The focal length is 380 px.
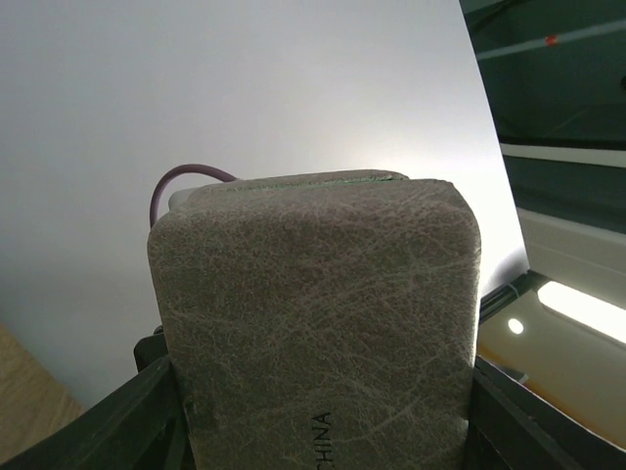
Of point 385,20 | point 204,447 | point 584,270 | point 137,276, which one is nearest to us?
point 204,447

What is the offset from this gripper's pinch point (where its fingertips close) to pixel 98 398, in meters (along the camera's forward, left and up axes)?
(0.580, 0.390, -0.249)

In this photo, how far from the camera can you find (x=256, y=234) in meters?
0.072

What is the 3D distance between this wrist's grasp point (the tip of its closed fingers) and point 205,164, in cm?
59.8

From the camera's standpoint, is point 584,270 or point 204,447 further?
point 584,270

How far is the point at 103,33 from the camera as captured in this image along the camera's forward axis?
0.550 m

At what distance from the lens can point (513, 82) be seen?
2.146 meters

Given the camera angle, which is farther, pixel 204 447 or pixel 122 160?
pixel 122 160

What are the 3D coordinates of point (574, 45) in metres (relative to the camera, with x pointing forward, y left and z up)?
(1.753, -1.193, 0.891)

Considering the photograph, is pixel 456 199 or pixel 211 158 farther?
pixel 211 158

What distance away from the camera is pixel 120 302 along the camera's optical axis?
0.649 metres

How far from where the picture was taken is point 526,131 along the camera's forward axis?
2258 mm

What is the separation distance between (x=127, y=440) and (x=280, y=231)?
0.145 ft

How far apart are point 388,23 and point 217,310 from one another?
76.1 centimetres

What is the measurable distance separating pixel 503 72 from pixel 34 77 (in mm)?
2277

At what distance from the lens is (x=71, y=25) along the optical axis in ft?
1.760

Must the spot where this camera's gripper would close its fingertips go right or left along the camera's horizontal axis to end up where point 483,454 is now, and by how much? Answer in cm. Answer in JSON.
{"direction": "right", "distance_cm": 3.4}

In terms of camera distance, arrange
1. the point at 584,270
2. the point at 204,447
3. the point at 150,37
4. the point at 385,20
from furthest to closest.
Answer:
the point at 584,270, the point at 385,20, the point at 150,37, the point at 204,447

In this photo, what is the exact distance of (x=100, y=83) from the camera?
1.848ft

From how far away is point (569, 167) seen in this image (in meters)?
2.109

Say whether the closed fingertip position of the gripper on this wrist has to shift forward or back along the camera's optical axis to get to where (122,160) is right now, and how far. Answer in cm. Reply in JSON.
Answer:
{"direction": "forward", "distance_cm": 50.3}

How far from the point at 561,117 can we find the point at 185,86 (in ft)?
7.231

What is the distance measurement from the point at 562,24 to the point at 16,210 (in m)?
2.156

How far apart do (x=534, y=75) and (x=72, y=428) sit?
8.102 feet

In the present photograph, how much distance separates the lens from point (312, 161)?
704mm

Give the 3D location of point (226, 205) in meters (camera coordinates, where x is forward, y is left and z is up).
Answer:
(0.077, 0.018, 0.007)

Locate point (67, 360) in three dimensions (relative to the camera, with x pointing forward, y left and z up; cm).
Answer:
(64.1, 42.3, -20.7)
